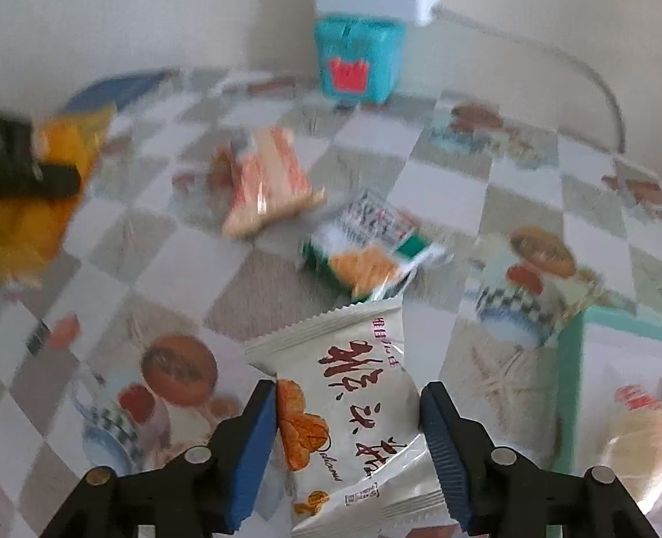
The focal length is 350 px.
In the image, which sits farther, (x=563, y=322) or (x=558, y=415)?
(x=563, y=322)

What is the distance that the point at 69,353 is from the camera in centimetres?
18.0

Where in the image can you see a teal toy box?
(354,59)

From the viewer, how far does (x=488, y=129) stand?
29.3cm

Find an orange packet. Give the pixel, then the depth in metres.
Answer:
(266, 185), 0.206 metres

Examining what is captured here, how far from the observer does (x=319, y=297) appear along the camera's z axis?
7.70 inches

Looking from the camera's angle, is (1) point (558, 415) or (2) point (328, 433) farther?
(1) point (558, 415)

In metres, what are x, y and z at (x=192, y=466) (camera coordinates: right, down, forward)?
(-0.033, 0.046, 0.069)

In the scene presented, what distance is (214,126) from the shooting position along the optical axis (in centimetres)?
31.7

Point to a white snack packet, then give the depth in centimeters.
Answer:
(357, 436), 10.3 centimeters

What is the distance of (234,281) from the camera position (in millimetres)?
205

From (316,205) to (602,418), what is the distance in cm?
19.4

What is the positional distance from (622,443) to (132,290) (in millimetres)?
283

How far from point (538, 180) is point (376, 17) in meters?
0.201

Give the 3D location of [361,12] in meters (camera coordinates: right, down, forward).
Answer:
(0.024, -0.234, 0.256)

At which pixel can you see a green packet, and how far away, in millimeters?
(369, 248), 180 millimeters

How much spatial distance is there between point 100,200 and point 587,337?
38.6cm

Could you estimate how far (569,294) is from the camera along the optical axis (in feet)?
0.607

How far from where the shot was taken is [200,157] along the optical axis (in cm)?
28.6

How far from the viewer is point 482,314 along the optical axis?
0.182 metres

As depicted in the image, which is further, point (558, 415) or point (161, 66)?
point (161, 66)
